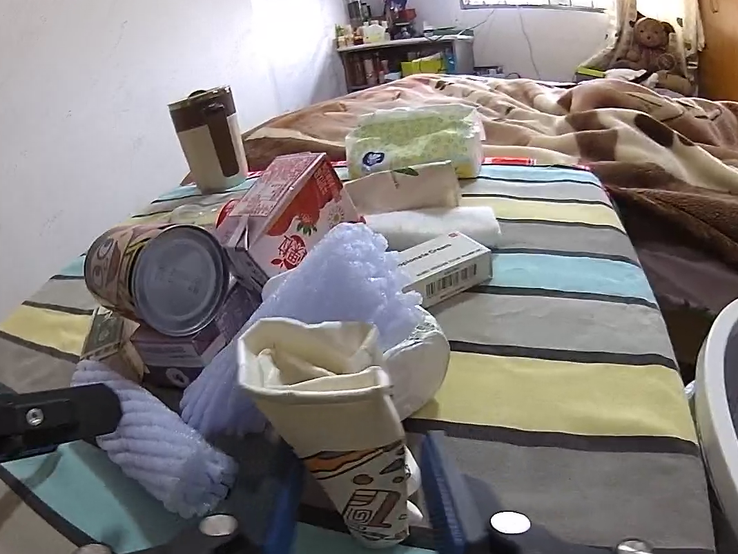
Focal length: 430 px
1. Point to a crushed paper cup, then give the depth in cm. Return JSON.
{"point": [340, 393], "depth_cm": 9.2}
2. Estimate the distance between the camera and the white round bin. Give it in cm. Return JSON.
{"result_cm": 14.6}
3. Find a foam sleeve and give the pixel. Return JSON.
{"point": [160, 448]}
